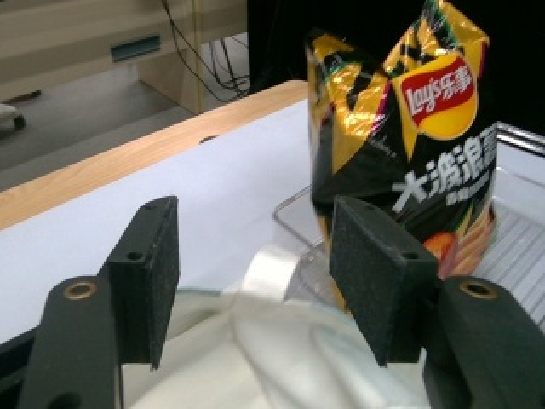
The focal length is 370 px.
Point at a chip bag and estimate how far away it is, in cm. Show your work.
Position in the image: (404, 128)
Opposite edges: (312, 143), (494, 136)
Size in pixels = sqrt((494 - 312)^2 + (143 - 136)^2) = 182 px
Actual size ≈ 10.6 cm
Depth = focal length * actual size / size in pixels = 370 * 10.6 / 182 = 21.5 cm
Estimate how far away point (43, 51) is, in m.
1.243
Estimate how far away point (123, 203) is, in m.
0.387
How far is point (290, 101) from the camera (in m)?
0.589
